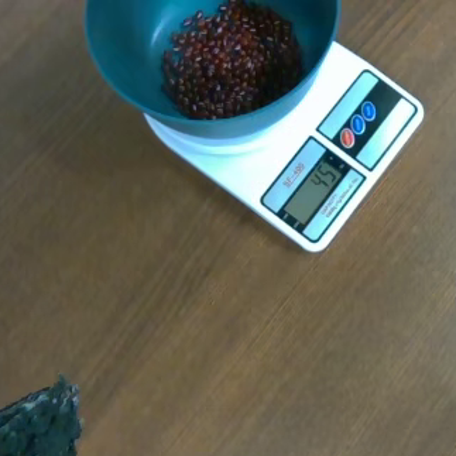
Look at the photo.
Input: How far is the bowl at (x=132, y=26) from the end effector fingertips (cm)? Roughly is fine. Write numbers in words.
Output: Thirty-four centimetres
